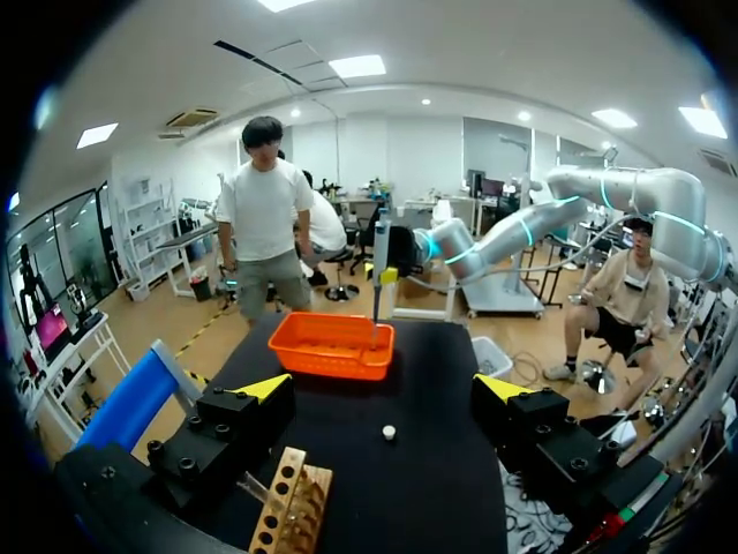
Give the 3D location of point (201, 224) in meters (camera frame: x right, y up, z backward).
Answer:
(-2.825, 1.009, -3.012)

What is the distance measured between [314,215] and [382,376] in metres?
1.864

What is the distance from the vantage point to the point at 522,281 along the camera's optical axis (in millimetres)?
2656

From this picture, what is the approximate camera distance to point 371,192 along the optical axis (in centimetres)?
379.1

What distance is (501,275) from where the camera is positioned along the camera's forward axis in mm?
2644

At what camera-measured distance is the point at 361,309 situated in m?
2.274

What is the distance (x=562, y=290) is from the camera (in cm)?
250.0

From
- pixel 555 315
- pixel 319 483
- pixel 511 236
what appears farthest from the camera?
pixel 555 315

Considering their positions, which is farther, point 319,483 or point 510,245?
point 510,245

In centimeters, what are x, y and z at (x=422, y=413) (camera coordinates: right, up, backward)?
(8.9, -26.3, -46.2)

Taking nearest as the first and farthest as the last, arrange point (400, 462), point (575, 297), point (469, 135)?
point (400, 462), point (575, 297), point (469, 135)

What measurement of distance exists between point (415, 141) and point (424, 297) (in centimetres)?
362.5

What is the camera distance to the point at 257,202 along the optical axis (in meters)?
1.013

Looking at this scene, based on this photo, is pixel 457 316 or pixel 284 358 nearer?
pixel 284 358

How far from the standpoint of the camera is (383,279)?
490mm

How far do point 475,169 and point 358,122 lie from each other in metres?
2.672

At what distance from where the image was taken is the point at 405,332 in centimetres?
71.3

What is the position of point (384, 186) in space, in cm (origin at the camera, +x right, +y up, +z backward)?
(7.1, 169.7, -383.2)

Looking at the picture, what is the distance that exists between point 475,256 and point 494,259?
0.197 feet

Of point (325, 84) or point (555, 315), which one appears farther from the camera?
point (325, 84)

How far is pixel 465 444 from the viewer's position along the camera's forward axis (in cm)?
38.3

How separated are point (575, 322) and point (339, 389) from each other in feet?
4.867

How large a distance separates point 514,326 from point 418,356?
1722 millimetres
